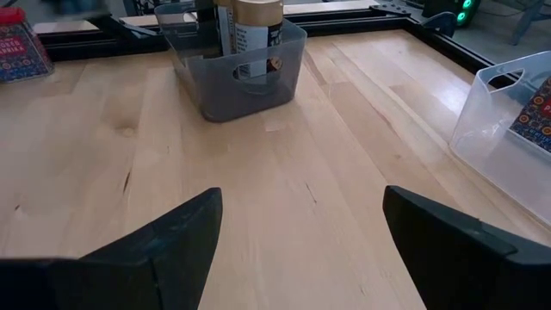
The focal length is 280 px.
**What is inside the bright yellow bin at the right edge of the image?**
The bin at the right edge is translucent and whitish rather than yellow, and it holds a dark item with a colourful pattern.

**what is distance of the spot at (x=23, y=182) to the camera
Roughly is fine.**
26 cm

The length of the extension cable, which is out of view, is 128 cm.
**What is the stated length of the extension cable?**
128 cm

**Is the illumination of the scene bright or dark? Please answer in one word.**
Bright

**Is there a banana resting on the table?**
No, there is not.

